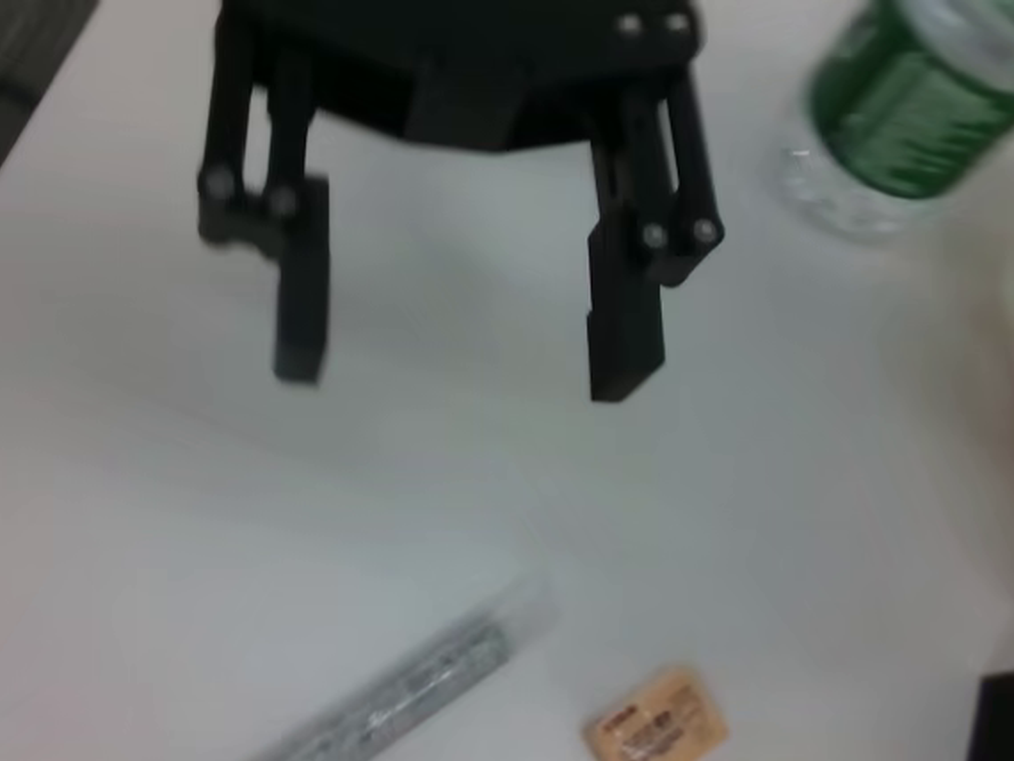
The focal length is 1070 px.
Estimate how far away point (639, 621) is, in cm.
29.6
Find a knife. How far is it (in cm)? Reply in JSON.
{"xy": [358, 720], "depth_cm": 26.1}
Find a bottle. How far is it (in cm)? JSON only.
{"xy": [918, 107], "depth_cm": 29.9}
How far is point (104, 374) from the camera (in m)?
0.284
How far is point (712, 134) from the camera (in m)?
0.361
